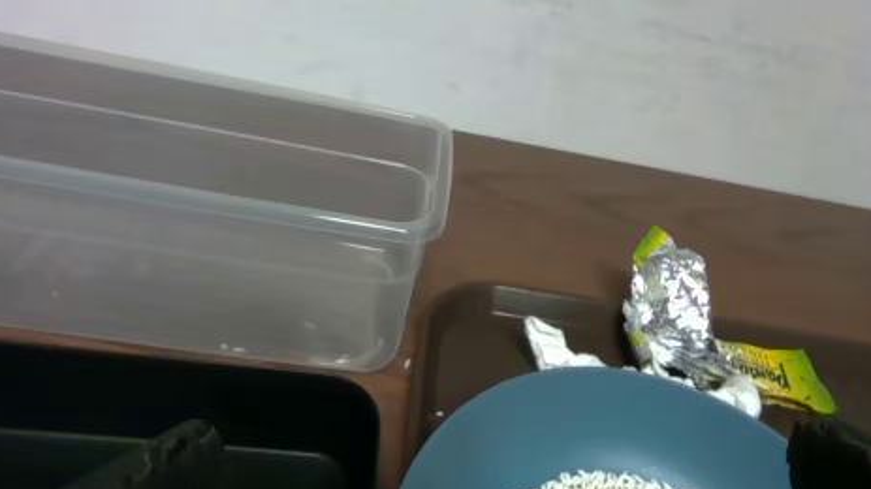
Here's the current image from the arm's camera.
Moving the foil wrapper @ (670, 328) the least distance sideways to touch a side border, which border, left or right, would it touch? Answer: right
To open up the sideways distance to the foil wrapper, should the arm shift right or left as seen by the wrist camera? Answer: left
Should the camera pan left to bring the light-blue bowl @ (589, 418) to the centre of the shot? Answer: no
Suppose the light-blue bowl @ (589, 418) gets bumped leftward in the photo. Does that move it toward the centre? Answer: yes
